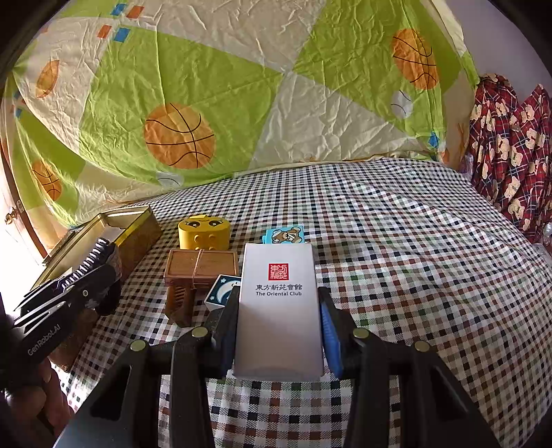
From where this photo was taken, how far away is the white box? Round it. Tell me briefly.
I'd estimate 4in.
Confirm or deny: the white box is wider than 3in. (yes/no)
no
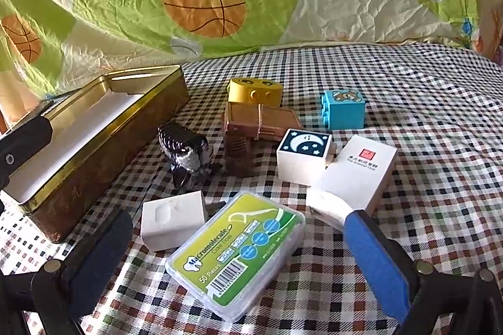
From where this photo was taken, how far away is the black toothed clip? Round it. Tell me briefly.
I'd estimate 7in.
